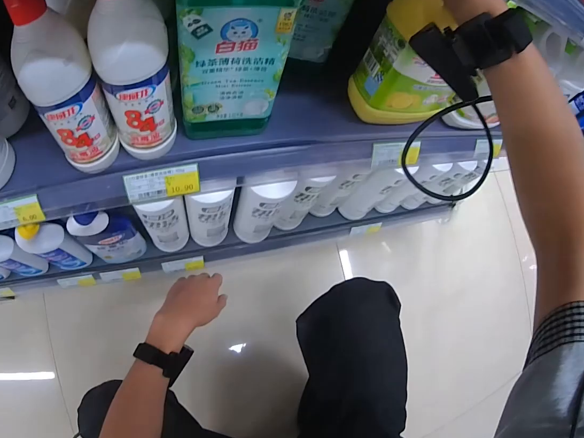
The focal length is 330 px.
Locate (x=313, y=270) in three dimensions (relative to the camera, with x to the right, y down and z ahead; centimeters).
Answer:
(5.7, 13.3, 85.0)

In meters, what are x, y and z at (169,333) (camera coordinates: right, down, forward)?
(-0.152, 0.145, 0.376)

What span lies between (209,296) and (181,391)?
0.369m

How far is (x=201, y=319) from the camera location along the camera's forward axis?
416mm

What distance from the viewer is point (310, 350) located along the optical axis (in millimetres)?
482

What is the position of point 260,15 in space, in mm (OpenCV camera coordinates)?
(-19, -147, 204)

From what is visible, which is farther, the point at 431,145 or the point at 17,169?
the point at 431,145

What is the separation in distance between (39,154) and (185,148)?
0.180m

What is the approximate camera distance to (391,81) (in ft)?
1.068

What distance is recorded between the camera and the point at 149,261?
57.6cm

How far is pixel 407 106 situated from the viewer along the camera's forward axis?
1.203 ft

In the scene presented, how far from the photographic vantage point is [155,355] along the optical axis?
36.2 cm

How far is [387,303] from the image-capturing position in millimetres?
502

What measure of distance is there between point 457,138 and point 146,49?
1.579ft

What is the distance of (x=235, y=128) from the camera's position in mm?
351

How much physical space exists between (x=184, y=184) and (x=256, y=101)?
0.123 meters

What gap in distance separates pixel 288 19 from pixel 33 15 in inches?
7.22

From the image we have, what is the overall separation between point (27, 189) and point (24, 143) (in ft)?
0.191

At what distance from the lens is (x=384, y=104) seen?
14.41 inches
